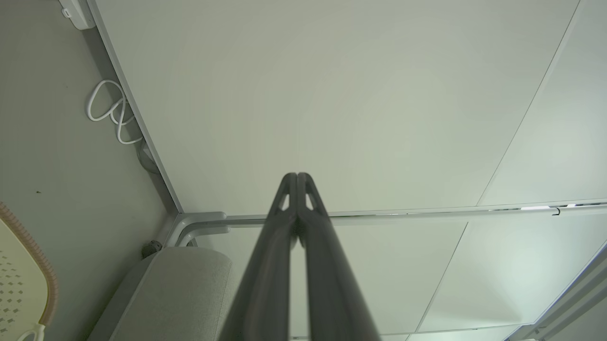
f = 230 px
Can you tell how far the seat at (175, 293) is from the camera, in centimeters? Roughly 55.7 cm.
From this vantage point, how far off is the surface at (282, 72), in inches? Roughly 24.4 in.
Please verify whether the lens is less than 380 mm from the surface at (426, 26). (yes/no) No.
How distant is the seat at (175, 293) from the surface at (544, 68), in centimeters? Roughly 114.3 cm.
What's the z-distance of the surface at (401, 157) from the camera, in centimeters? Roughly 77.2 cm.
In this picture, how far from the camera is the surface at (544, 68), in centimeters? Roughly 60.9 cm.
